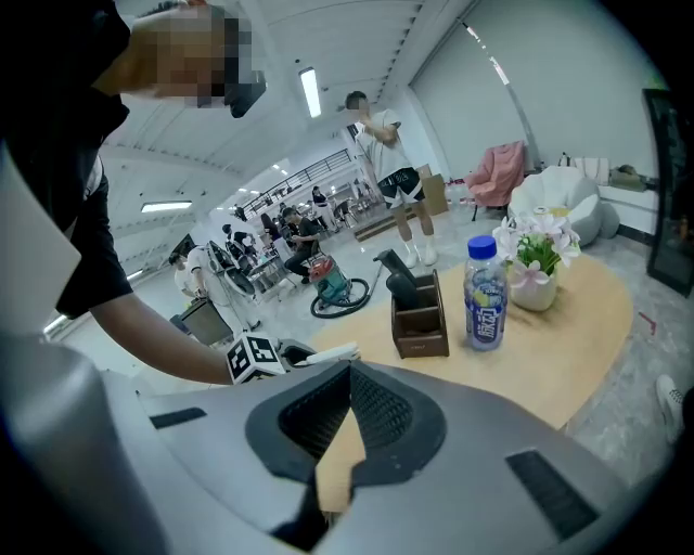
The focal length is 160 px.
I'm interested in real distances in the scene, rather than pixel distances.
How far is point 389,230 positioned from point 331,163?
2554mm

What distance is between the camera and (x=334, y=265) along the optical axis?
1600 millimetres

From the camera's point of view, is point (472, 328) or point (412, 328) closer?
point (472, 328)

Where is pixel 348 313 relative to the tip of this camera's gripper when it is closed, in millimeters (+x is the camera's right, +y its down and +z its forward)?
(7, 235, 1321)

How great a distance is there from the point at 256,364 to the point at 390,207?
4.879 feet

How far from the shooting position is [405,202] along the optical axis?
131.3cm

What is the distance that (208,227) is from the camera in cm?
359.5

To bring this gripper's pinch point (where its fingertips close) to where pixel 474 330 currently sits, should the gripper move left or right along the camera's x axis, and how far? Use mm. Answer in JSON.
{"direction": "right", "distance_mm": 228}

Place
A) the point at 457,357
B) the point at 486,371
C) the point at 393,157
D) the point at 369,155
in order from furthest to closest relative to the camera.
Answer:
the point at 369,155
the point at 393,157
the point at 457,357
the point at 486,371

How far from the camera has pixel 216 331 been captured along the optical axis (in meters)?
2.048

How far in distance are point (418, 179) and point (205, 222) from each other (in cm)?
512.0

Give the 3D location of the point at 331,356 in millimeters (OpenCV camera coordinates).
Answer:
(-40, 173, 358)

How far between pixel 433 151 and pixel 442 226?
1561mm

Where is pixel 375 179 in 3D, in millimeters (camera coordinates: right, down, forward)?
(254, -957, 1389)

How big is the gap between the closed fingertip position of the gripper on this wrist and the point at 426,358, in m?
0.279

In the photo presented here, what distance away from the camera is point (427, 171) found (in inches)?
108.53

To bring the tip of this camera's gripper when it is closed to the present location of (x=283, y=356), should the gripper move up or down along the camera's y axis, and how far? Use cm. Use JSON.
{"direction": "down", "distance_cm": 10.6}

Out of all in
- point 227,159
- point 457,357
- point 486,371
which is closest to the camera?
point 486,371

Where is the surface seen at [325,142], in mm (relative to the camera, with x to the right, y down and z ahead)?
(-608, -3703, 3599)

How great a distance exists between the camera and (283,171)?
384.6 centimetres

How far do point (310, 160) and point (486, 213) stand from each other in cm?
426.4

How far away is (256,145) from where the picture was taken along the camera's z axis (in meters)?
2.457

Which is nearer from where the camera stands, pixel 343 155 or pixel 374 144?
pixel 374 144

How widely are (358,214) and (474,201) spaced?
9.972ft

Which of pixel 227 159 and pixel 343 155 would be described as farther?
pixel 343 155

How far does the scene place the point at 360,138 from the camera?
1177 millimetres

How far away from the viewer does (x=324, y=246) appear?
13.743ft
